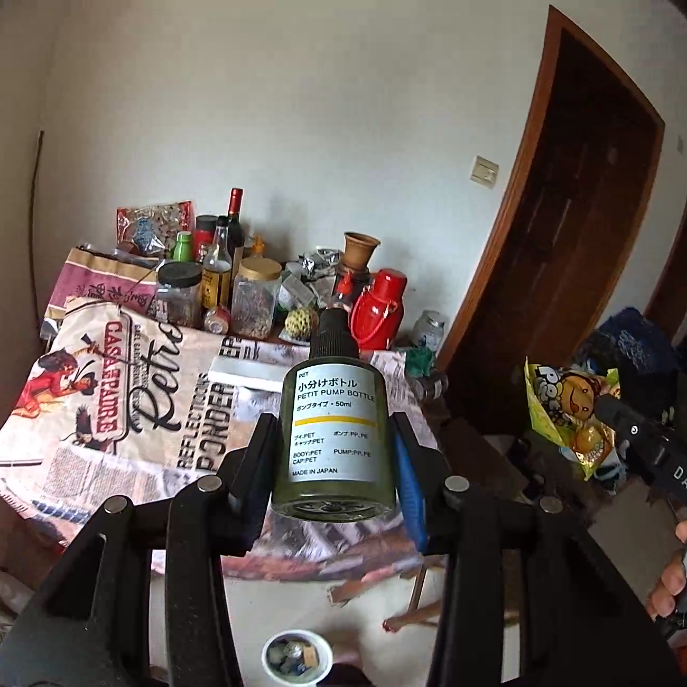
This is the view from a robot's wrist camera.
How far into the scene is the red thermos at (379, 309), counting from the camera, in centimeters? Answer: Close to 66.0 centimeters.
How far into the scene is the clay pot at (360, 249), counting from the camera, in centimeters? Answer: Close to 69.7 centimeters.
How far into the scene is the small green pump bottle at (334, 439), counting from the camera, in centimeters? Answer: Close to 9.3 centimeters.
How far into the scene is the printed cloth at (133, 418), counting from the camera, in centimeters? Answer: Close to 43.4 centimeters.
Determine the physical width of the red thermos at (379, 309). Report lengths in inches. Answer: The red thermos at (379, 309): about 4.1 inches.
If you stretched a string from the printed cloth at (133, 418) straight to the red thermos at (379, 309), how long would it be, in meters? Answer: That's roughly 0.504 meters.
